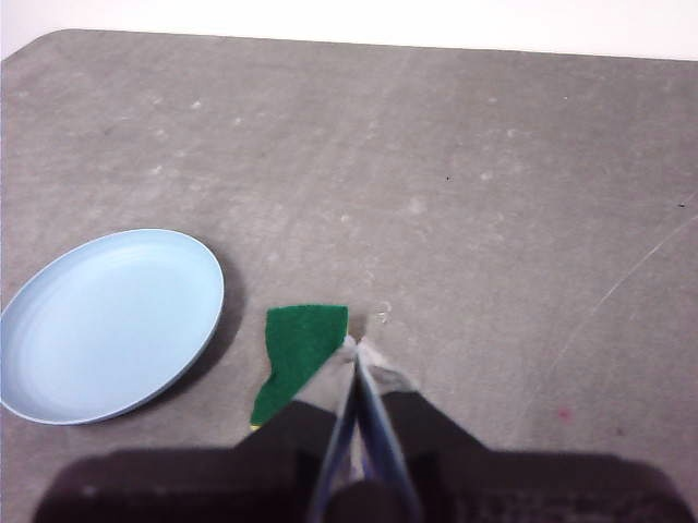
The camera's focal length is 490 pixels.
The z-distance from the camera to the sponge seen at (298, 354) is 14.6 in.
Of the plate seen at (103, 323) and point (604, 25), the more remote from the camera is point (604, 25).
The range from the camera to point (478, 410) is 14.3 in.
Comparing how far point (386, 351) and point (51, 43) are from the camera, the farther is point (51, 43).
